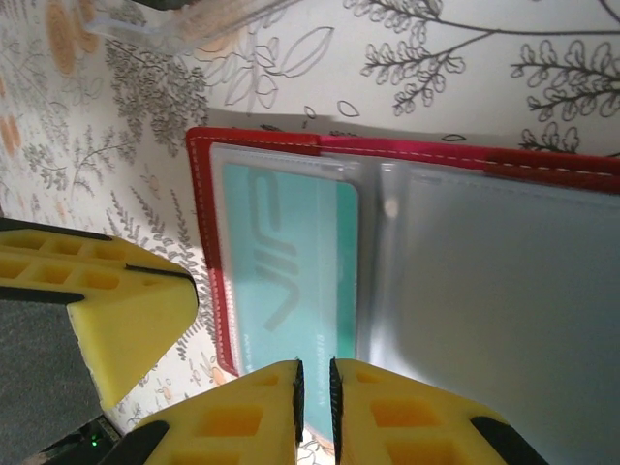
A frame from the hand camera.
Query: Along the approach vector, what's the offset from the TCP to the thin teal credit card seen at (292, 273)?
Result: Approximately 28mm.
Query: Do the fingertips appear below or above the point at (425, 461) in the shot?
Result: Above.
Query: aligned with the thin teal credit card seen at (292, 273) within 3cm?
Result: Yes.
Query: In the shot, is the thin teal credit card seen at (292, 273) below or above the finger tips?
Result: Above.
